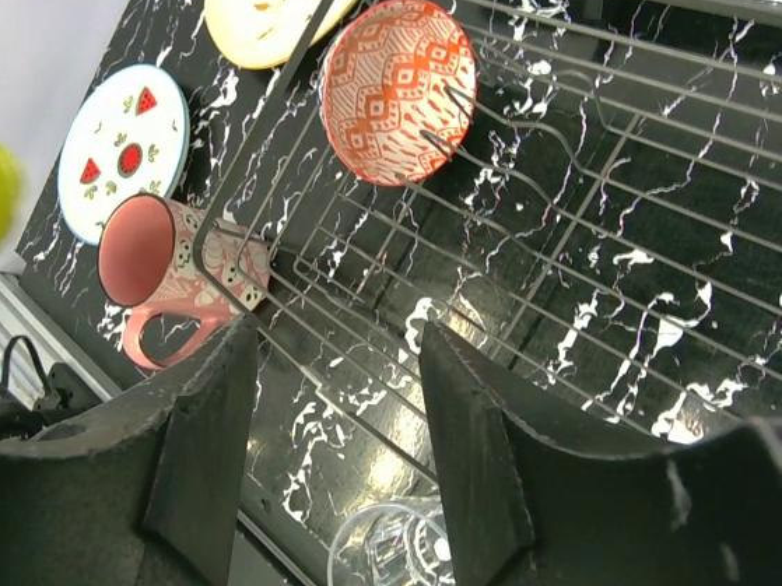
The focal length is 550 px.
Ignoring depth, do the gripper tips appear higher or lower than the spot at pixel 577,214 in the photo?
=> lower
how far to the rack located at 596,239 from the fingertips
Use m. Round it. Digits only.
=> 0.27
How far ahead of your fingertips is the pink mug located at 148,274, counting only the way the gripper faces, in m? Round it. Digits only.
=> 0.17
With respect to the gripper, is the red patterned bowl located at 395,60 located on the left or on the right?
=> right
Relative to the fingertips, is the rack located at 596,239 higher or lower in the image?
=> higher
